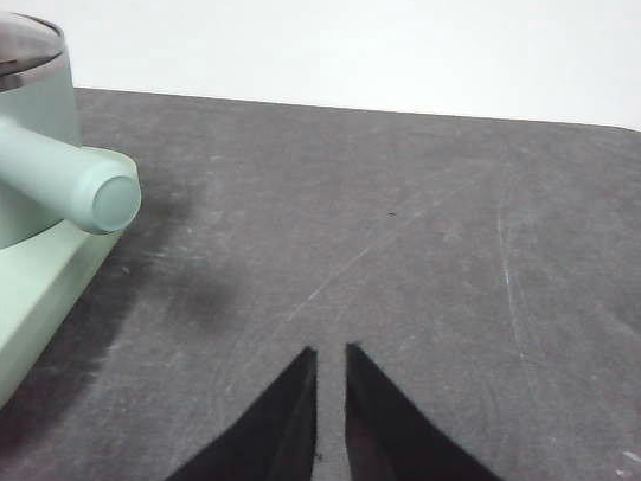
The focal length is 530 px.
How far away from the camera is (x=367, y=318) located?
338 mm

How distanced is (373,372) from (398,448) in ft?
0.091

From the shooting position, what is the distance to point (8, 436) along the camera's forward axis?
0.249 metres

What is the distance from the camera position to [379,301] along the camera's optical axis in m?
0.353

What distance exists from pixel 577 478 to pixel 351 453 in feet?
0.614

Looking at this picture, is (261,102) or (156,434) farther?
(261,102)

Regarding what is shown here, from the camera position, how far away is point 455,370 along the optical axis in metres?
0.304

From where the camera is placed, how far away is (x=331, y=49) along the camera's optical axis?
2.189 ft

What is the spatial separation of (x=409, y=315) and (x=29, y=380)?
0.713ft

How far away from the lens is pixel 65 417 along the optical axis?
26.0 centimetres

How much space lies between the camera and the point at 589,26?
634 millimetres

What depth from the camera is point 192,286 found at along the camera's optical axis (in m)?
0.355

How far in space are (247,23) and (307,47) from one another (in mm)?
79

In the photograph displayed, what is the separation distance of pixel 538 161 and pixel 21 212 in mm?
501

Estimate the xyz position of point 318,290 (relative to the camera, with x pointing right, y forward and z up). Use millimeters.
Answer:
(-2, 360, -34)

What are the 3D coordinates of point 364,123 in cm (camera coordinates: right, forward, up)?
(5.4, 66.0, 14.5)

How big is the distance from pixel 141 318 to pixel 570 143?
0.540m

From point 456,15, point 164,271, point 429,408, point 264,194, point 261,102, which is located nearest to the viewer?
point 429,408

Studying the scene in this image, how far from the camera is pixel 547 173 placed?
557mm

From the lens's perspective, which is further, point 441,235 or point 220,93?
point 220,93

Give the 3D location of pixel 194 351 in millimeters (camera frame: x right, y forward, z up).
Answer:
(-71, 303, -63)

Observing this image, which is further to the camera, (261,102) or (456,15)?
(261,102)

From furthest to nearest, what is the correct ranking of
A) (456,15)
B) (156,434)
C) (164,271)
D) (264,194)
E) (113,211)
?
(456,15) > (264,194) > (164,271) > (156,434) > (113,211)
